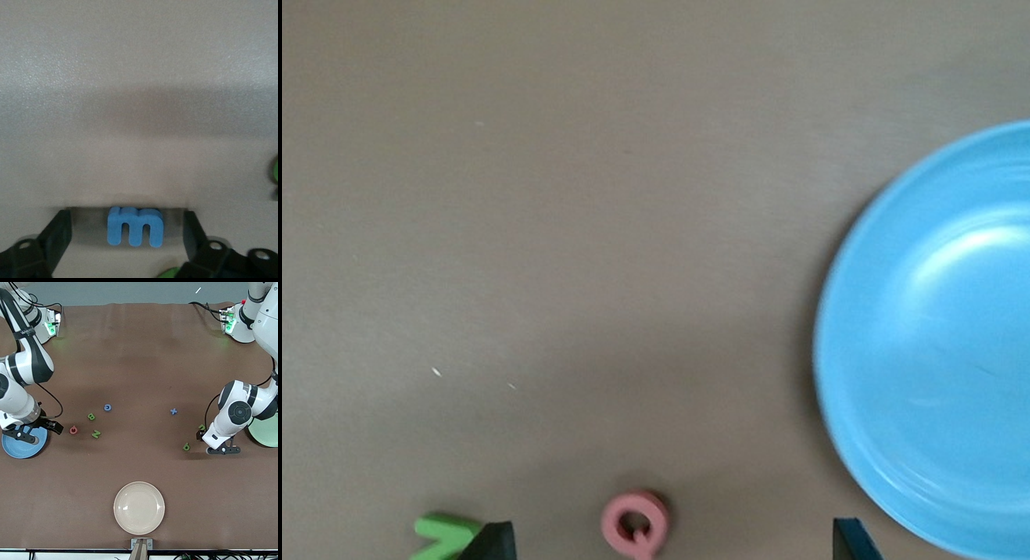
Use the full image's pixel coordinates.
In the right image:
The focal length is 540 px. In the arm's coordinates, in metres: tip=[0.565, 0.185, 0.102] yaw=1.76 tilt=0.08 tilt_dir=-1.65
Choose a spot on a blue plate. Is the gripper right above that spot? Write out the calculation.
Blue plate: pixel (1011, 348)
Going straight down, the gripper lands at: (702, 432)
Offset right in the picture: about 0.149 m
Offset up in the picture: about 0.043 m
Picture right, in the arm's axes = (cos(yaw), sin(yaw)) = (cos(1.76), sin(1.76)) = (-0.188, 0.982)
Picture up, in the arm's axes = (-sin(yaw), cos(yaw)) = (-0.982, -0.188)
Move = offset right * picture right + offset up * picture up = 0.149 * (-0.188, 0.982) + 0.043 * (-0.982, -0.188) = (-0.070, 0.138) m
Target = tip + move = (0.565, 0.185) + (-0.070, 0.138) = (0.495, 0.323) m
Distance to move = sqrt((-0.070)^2 + 0.138^2) = 0.155 m
Lined up (within 0.02 m)? 0.155 >= 0.02, so no
